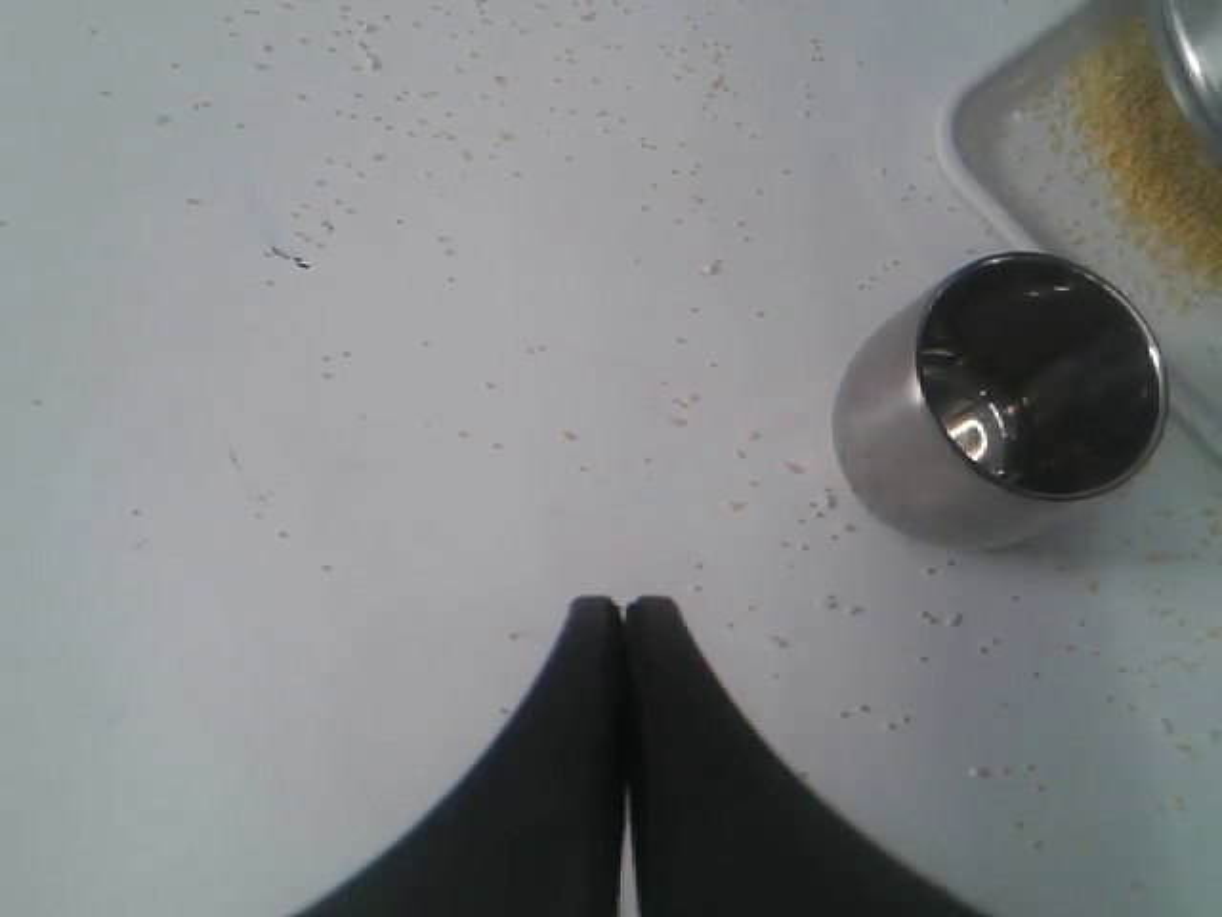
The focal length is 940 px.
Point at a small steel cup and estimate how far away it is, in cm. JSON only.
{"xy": [1003, 402], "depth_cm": 30.7}
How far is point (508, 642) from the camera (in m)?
0.29
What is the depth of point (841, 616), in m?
0.30
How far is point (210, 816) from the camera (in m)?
0.27
